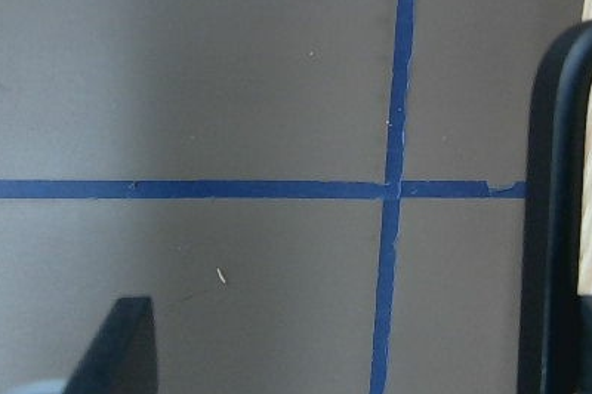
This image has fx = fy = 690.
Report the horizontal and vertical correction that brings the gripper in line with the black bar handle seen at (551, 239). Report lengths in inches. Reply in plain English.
The move is 1.4 inches to the right and 1.0 inches up.
